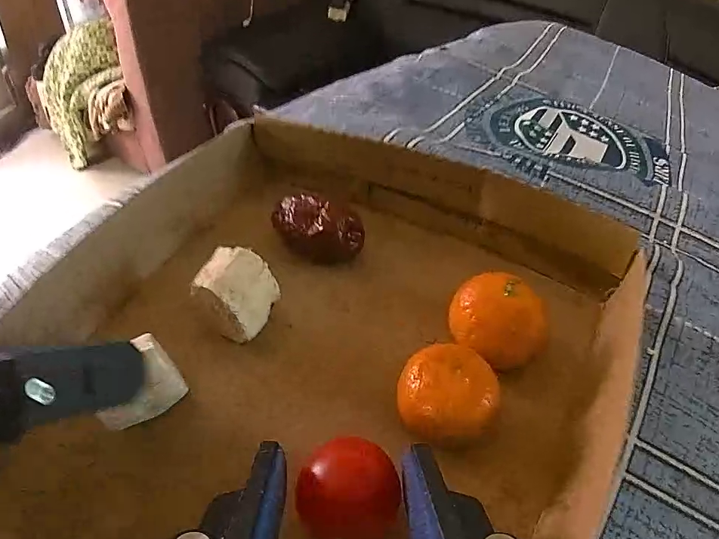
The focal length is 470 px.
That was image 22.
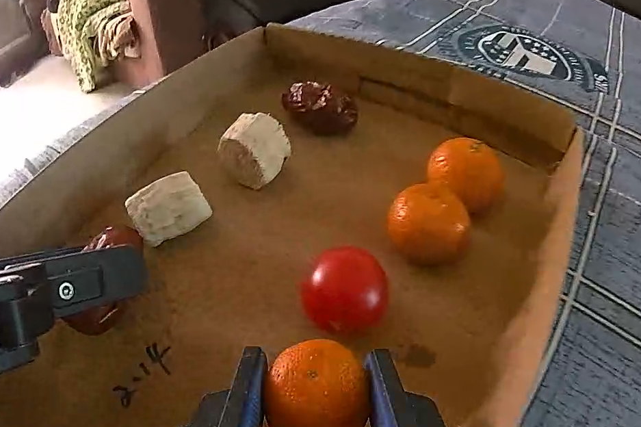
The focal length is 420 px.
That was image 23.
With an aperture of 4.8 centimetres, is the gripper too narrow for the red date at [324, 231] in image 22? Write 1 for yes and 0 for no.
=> 0
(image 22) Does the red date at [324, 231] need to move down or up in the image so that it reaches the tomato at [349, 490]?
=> Down.
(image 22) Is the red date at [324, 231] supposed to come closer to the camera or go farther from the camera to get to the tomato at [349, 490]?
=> Closer.
